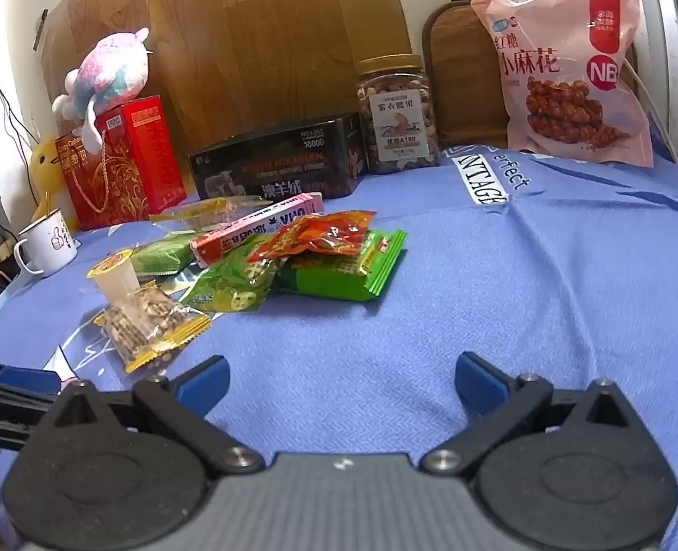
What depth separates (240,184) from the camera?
36.3cm

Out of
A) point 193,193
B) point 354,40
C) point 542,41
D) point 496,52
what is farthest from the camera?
point 193,193

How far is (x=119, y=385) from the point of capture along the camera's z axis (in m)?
0.17

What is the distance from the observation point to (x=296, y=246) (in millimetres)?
207

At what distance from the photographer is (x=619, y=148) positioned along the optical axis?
25.7 centimetres

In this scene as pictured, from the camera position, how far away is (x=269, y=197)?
36.0 cm

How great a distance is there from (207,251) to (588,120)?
400 mm

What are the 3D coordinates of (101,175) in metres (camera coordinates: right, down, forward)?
(-0.392, -0.167, 0.451)

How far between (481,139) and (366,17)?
0.763 ft

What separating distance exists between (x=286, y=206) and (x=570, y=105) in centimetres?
31.9

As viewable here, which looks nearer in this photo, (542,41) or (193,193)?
(542,41)

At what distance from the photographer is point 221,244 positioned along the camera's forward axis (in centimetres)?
26.8

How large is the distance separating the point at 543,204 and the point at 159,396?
273mm

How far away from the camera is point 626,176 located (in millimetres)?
247

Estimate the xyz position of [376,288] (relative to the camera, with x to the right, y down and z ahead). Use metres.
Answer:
(0.021, 0.007, 0.187)

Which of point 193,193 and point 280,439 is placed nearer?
point 280,439

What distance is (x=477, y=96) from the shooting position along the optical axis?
1.277 feet

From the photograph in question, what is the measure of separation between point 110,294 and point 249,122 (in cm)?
36.3

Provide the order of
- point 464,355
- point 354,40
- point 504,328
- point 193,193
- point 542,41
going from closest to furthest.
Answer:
1. point 464,355
2. point 504,328
3. point 542,41
4. point 354,40
5. point 193,193

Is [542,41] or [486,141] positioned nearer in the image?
[542,41]

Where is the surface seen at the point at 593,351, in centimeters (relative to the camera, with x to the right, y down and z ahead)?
(10.8, 3.2, 11.4)

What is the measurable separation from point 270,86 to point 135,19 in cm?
31.8

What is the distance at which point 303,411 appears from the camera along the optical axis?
13.8cm
